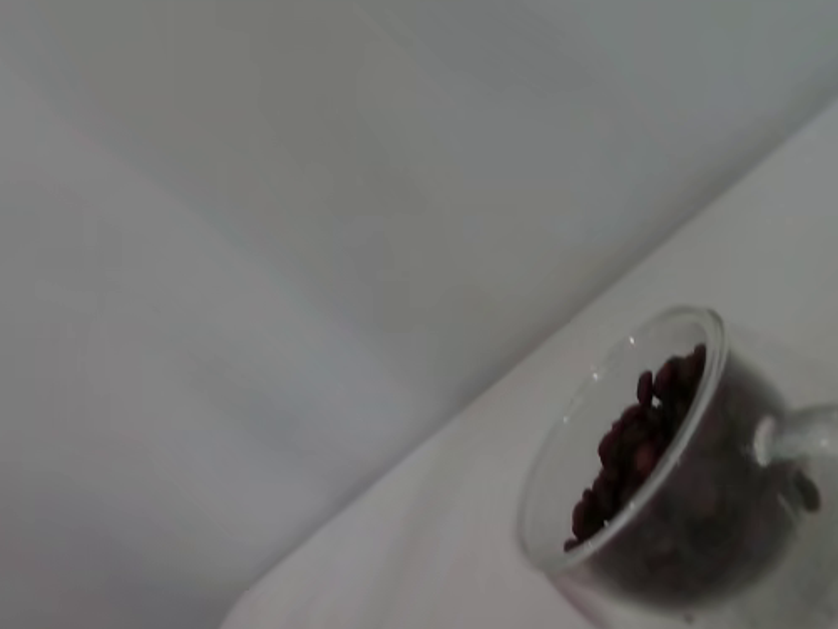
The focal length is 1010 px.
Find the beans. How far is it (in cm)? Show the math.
Location: (639, 440)
Endpoints: (570, 549), (689, 351)
Span in the image = sqrt((689 - 570)^2 + (549 - 351)^2) = 231 px
Actual span ≈ 6.5 cm
Depth = focal length * actual span / span in the image = 1010 * 6.5 / 231 = 28.4 cm
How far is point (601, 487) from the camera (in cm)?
28.9
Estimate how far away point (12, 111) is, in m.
0.638
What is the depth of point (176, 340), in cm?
74.1
